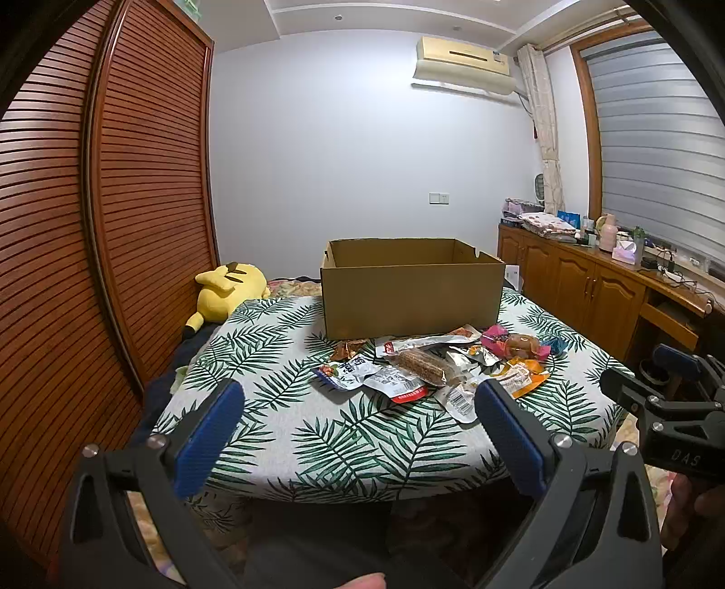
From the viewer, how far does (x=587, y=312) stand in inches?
48.61

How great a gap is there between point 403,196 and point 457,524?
2155mm

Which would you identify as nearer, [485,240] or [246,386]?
[246,386]

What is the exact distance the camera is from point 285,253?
2.220 m

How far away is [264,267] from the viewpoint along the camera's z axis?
225.1 centimetres

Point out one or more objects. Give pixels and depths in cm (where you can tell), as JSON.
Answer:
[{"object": "palm-leaf cloth", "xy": [281, 408], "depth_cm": 30.4}, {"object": "slatted wooden wardrobe", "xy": [113, 227]}, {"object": "yellow plush toy", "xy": [227, 290], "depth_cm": 98.6}, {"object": "open cardboard box", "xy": [410, 295], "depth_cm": 43.0}]

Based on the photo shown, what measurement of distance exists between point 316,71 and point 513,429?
2470 mm

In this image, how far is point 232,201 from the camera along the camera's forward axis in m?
2.006

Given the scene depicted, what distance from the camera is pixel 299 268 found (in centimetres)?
228.3

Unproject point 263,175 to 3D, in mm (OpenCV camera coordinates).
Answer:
(-761, -990, 1953)

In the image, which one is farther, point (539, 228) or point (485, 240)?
point (485, 240)

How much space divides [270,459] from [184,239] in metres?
1.009

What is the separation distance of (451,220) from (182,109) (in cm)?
209.4

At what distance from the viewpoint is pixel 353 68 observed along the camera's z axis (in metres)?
1.651

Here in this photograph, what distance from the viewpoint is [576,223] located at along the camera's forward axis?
1549 millimetres

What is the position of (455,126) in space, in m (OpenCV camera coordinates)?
(0.789, -1.449, 1.892)

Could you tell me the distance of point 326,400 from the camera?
0.319 m

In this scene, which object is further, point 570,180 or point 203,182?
point 570,180
